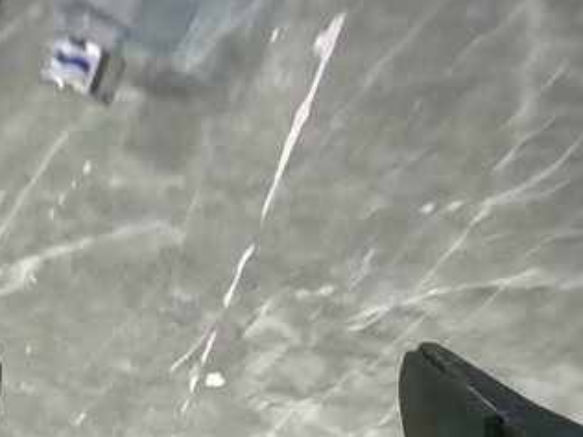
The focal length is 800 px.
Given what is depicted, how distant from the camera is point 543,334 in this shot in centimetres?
31.9

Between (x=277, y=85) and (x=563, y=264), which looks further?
(x=277, y=85)

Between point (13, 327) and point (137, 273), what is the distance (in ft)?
0.25

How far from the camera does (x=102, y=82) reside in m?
0.35

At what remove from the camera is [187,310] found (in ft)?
1.22

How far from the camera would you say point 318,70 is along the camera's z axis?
1.216 ft

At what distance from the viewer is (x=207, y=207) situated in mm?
377

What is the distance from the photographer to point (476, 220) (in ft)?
1.10

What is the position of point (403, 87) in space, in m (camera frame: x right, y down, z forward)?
(0.047, -0.056, 0.356)

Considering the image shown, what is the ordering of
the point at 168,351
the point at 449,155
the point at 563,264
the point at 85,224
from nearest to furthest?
the point at 563,264 → the point at 449,155 → the point at 168,351 → the point at 85,224

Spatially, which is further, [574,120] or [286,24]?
[286,24]

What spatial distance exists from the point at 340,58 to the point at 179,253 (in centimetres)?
11.6

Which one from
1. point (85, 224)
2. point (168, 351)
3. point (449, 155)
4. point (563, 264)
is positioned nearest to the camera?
point (563, 264)

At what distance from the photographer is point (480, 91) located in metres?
0.34

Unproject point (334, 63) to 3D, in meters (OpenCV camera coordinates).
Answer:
(0.019, -0.070, 0.368)

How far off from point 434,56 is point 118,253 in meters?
0.17

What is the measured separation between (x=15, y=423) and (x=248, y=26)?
0.23 m

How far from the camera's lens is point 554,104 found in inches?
13.14

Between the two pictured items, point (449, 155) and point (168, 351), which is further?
point (168, 351)

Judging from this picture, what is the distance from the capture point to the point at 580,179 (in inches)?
12.80

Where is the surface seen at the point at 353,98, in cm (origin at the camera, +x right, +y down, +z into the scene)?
(2.6, -5.3, 36.3)

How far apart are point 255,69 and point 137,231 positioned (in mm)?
96

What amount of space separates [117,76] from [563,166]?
193 millimetres
